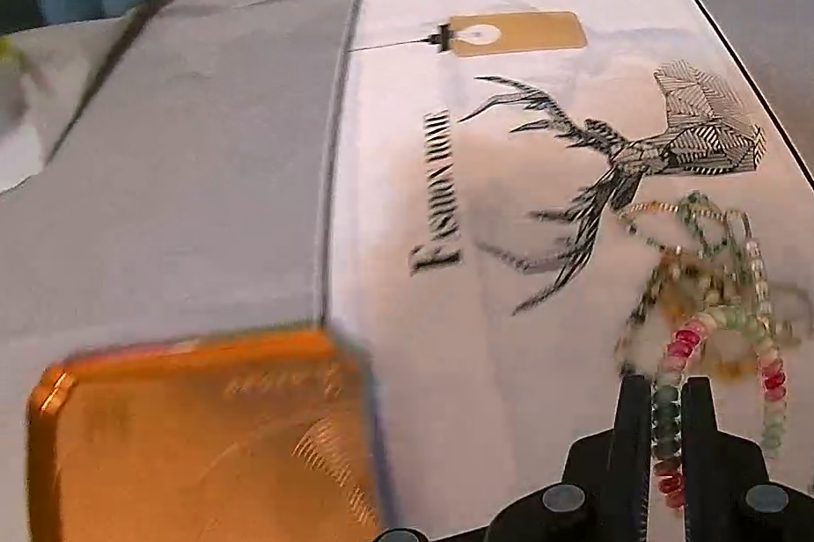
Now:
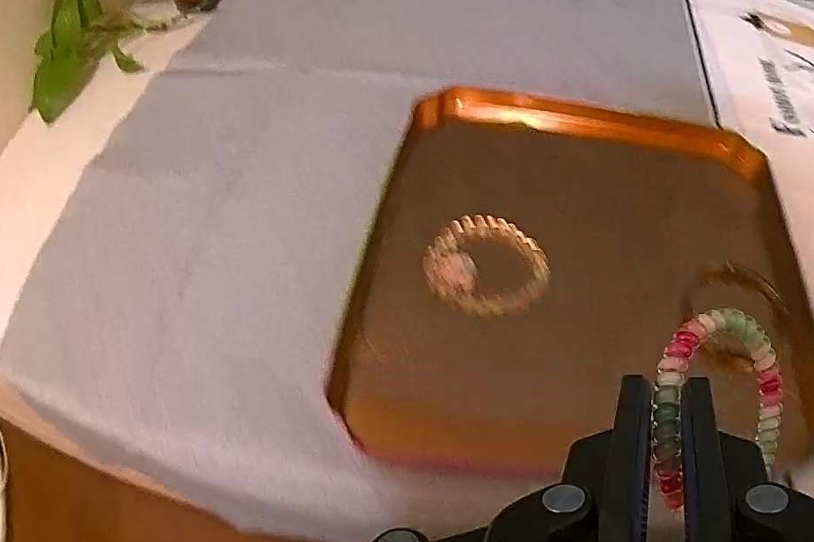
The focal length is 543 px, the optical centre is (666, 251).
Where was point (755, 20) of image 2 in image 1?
[444, 36]
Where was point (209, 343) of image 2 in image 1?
out of view
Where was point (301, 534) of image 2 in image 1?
out of view
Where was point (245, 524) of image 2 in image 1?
out of view
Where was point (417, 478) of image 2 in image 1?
out of view
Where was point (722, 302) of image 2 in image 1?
out of view
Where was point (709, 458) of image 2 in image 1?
on the gripper
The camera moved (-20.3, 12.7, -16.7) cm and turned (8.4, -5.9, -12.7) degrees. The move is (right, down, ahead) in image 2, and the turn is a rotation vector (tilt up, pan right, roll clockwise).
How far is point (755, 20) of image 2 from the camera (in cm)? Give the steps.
In image 1: (444, 36)
Lens distortion: too large to triangulate
Estimated depth ≈ 59.0 cm
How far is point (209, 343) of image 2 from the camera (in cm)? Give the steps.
In image 1: out of view, so can't triangulate
Estimated depth ≈ 20.4 cm
